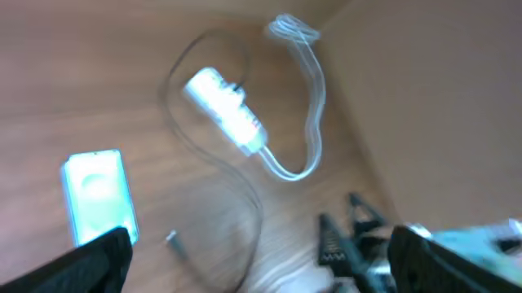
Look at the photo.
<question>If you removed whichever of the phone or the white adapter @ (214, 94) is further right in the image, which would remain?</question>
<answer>the phone</answer>
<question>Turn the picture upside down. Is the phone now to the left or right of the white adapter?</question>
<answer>right</answer>
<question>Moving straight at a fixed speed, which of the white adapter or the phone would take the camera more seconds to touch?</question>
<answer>the white adapter</answer>
